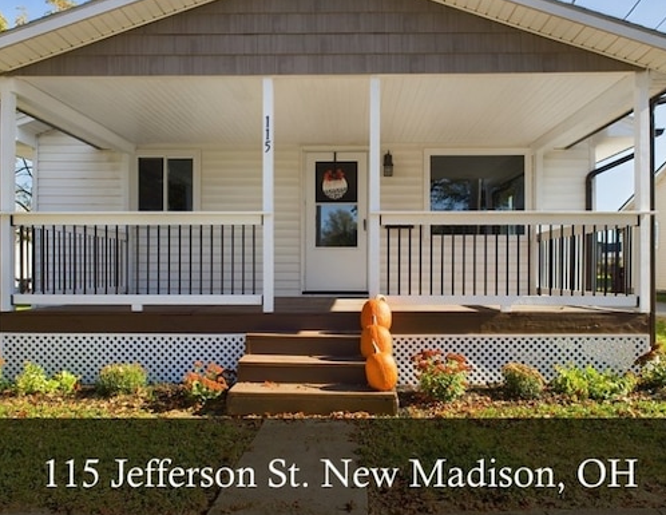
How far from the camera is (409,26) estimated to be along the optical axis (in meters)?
5.23

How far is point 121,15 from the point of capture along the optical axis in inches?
201

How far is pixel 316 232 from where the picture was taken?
806cm

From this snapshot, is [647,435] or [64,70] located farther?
[64,70]

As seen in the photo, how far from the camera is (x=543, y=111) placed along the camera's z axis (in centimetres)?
631

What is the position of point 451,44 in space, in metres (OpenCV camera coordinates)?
(1.19, -2.14, 5.21)

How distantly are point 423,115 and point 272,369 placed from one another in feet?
12.2

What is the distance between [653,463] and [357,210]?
5.32 meters

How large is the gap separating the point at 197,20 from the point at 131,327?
3.17 meters

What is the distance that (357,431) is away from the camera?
12.8 feet

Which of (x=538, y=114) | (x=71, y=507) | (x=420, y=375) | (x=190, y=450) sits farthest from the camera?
(x=538, y=114)

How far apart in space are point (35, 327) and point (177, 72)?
2.94m

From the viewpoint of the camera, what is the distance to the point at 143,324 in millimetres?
5409

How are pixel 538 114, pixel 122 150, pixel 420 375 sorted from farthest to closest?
pixel 122 150
pixel 538 114
pixel 420 375

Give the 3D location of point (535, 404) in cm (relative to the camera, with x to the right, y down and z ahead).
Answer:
(173, 125, 459)

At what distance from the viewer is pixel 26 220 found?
17.8ft

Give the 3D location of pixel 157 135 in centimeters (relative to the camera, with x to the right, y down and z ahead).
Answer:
(-253, -176, 759)

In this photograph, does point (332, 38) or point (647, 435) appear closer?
point (647, 435)

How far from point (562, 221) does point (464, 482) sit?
10.5 feet

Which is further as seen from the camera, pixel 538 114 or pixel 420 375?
pixel 538 114

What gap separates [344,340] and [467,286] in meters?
3.47

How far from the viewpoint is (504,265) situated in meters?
7.99

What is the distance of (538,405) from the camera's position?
454cm
